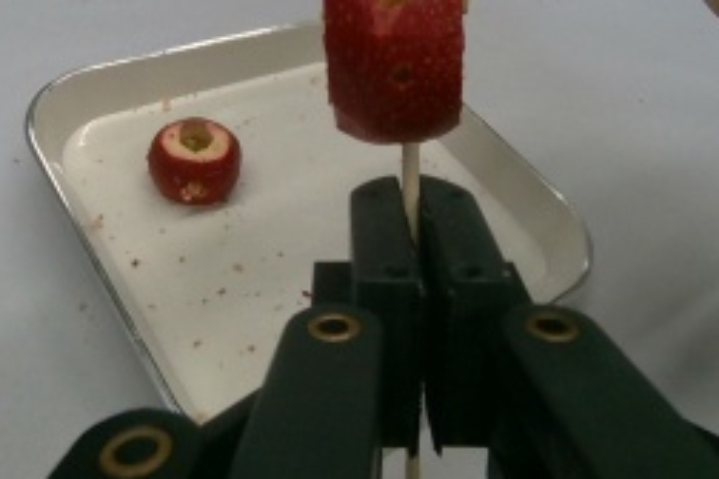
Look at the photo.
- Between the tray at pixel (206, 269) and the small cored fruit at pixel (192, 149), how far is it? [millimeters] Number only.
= 40
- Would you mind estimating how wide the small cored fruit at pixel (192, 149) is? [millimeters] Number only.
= 28
